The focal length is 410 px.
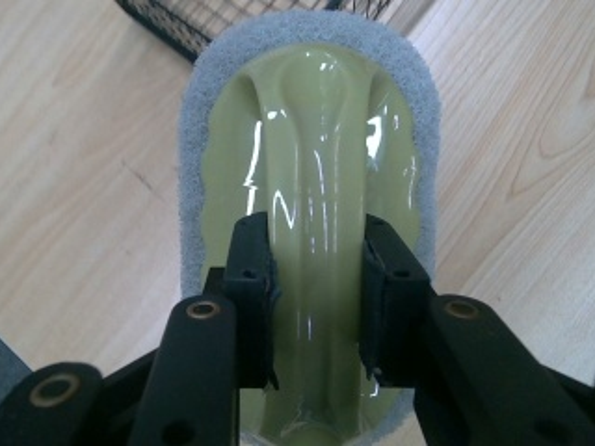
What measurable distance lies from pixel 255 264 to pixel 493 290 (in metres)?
0.203

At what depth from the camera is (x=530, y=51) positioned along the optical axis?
251mm

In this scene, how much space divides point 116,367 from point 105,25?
238 mm

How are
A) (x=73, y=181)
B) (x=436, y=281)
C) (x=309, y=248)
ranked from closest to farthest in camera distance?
(x=309, y=248) < (x=436, y=281) < (x=73, y=181)

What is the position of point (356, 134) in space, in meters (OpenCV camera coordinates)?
(0.013, -0.019, 0.089)

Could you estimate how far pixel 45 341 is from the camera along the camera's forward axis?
0.263 meters

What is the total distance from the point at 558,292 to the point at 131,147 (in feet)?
0.911

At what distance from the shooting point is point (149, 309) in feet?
0.847

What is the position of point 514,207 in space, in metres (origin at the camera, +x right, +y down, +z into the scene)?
(0.125, -0.009, 0.243)

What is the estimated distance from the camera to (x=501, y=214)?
0.243m

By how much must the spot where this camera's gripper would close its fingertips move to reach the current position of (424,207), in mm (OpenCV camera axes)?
(36, -12, 8)

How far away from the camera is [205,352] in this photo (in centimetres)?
6.1

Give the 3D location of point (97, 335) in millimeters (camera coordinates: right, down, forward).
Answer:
(-134, 75, 260)

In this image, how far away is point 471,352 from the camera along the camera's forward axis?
6.4 centimetres

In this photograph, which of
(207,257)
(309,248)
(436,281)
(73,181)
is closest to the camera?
(309,248)

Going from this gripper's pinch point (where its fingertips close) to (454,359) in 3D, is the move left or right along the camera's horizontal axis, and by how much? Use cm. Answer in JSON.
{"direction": "right", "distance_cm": 2.3}

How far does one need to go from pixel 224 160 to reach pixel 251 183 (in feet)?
0.037

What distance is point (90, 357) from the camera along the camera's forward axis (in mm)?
259

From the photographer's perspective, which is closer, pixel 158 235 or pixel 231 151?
pixel 231 151

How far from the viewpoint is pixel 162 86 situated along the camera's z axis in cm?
27.0

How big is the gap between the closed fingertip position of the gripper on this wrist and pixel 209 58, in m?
0.062

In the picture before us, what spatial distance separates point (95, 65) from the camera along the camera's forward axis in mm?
276

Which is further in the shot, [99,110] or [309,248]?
[99,110]

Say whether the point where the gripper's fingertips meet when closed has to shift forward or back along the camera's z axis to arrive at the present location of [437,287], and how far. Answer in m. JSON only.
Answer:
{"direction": "forward", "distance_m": 0.128}

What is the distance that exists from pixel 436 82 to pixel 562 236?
0.115 m

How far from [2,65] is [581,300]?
41.2 cm

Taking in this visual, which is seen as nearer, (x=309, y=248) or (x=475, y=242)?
(x=309, y=248)
